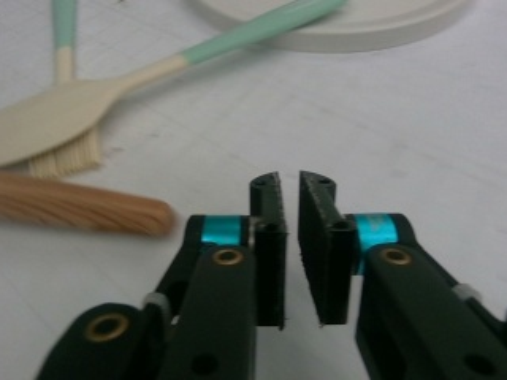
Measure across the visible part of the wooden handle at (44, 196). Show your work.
Actual size ≈ 1.5 cm
Edge pixels: (40, 222), (47, 181)
Size in the image = √((47 − 40)² + (222 − 181)²) = 42 px
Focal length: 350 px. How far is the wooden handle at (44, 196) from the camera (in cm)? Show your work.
Depth = focal length × actual size / size in the image = 350 × 1.5 / 42 = 12.5 cm
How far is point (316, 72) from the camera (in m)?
0.185
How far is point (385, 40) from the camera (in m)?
0.189
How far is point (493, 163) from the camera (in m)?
0.144
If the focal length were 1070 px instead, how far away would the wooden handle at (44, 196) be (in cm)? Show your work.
Depth = focal length × actual size / size in the image = 1070 × 1.5 / 42 = 38.2 cm
